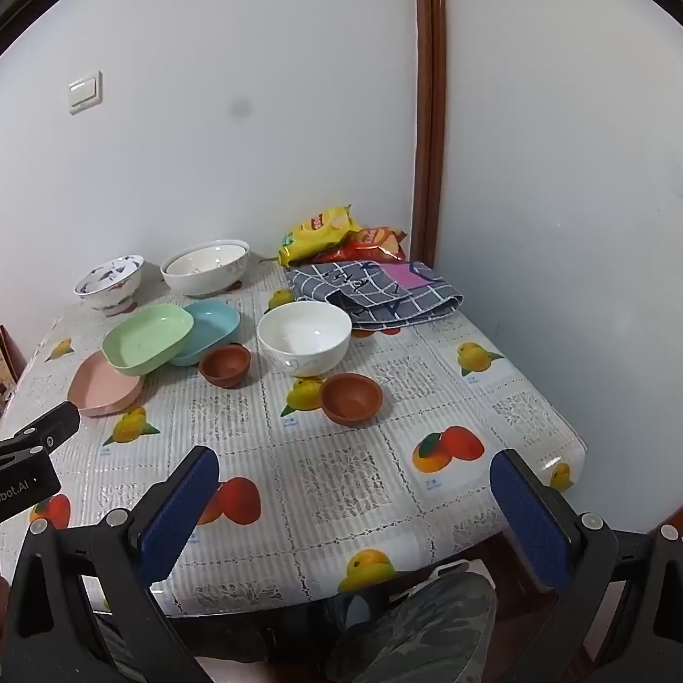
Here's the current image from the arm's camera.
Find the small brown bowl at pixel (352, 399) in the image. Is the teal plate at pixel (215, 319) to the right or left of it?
Left
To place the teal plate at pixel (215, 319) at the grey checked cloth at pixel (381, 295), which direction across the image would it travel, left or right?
Right
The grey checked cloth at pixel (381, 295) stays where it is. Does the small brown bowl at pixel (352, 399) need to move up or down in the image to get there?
Up
